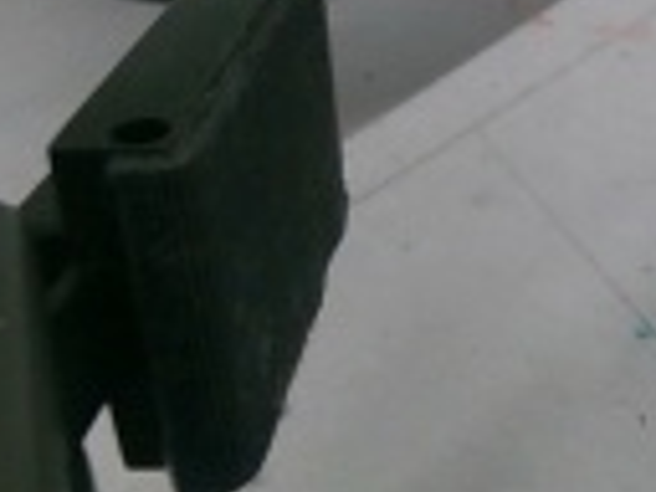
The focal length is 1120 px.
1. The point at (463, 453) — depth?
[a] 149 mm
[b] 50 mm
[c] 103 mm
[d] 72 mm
a
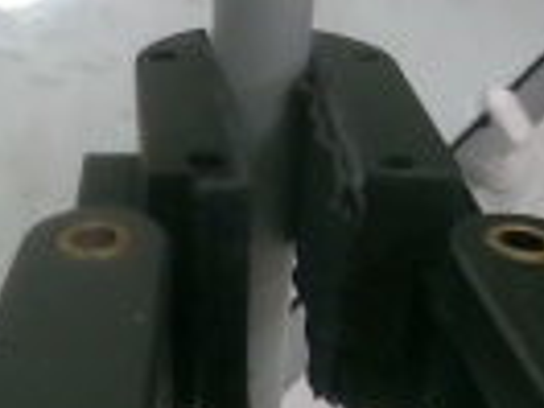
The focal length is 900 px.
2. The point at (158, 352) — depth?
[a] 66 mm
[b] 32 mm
a
